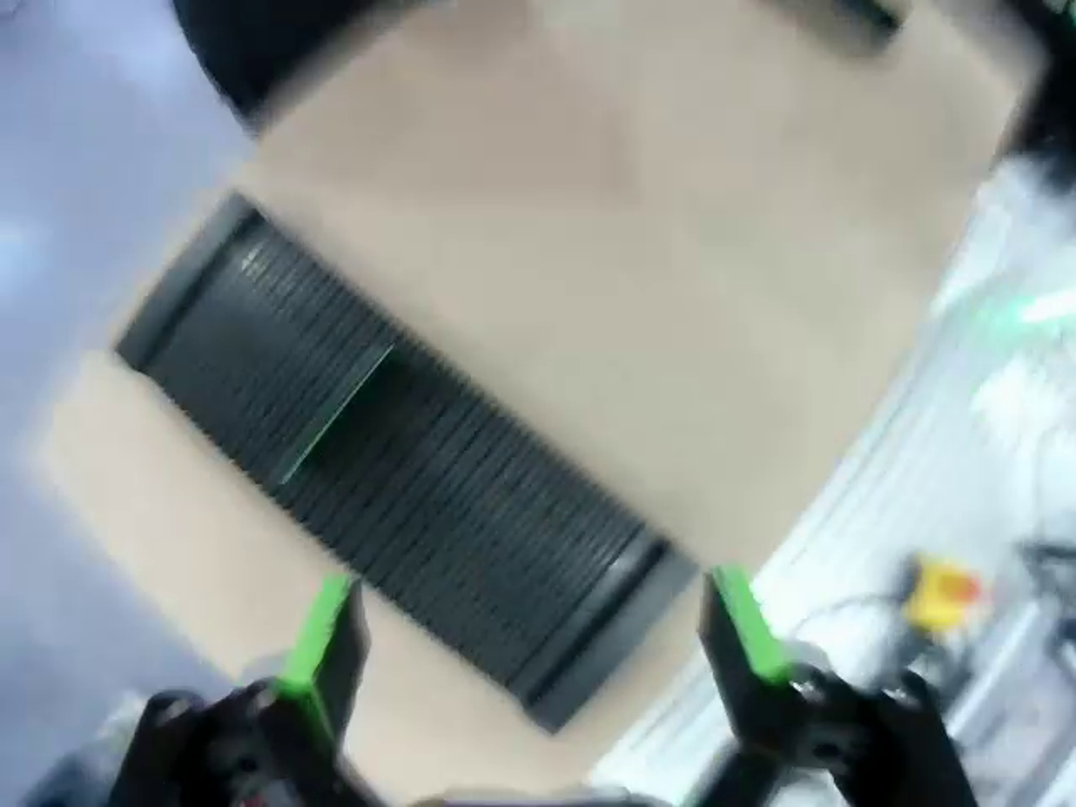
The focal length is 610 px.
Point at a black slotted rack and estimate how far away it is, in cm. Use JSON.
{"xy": [449, 508], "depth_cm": 45.2}
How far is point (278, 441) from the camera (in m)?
0.449
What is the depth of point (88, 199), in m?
1.295
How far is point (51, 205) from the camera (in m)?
1.290
